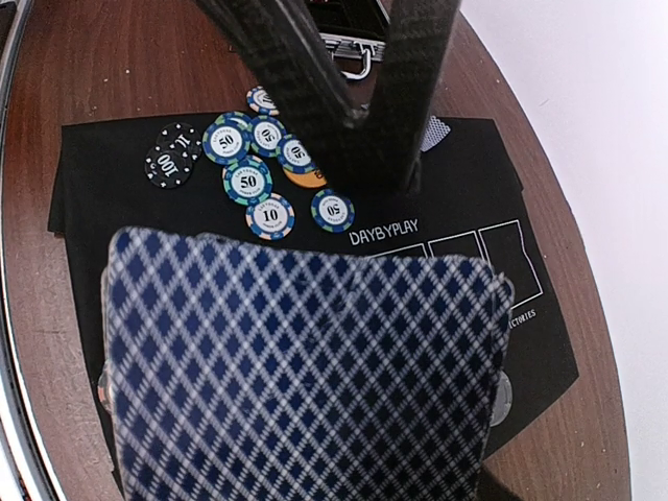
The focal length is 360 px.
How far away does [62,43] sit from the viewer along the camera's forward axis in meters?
0.239

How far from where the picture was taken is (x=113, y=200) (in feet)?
0.740

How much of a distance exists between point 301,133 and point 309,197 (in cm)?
23.9

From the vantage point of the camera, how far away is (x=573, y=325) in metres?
0.410

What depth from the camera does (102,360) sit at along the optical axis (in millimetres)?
195

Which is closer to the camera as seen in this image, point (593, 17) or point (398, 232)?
point (398, 232)

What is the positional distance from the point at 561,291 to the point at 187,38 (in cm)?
54.7

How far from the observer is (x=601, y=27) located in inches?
14.20

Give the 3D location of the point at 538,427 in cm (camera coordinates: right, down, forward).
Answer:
(23.5, 21.1, 33.6)

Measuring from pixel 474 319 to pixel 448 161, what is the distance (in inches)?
13.83

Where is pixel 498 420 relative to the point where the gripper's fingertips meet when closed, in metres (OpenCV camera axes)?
(0.158, 0.118, 0.210)

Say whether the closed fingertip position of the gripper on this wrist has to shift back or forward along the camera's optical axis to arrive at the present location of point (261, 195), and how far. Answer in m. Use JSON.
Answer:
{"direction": "forward", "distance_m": 0.184}

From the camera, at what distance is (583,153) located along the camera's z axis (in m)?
0.455

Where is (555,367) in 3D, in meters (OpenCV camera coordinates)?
(0.261, 0.144, 0.356)

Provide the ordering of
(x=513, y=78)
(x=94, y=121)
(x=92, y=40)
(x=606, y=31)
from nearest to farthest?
1. (x=94, y=121)
2. (x=92, y=40)
3. (x=606, y=31)
4. (x=513, y=78)

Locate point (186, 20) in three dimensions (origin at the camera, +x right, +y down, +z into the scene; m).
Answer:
(-0.165, -0.246, 0.304)

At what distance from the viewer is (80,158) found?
218mm

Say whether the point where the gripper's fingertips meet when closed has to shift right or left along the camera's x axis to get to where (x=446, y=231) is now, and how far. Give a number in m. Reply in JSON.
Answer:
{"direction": "right", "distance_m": 0.107}

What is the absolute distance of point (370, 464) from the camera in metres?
0.051

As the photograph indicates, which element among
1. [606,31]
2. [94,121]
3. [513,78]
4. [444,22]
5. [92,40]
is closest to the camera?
[444,22]

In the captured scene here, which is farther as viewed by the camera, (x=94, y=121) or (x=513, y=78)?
(x=513, y=78)

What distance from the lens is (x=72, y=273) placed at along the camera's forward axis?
201 millimetres

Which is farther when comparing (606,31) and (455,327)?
(606,31)

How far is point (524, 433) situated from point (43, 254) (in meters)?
0.490

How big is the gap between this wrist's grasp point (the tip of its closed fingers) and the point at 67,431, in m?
0.217

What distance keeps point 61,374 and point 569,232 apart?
0.627 metres

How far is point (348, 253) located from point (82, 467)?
27.0 cm
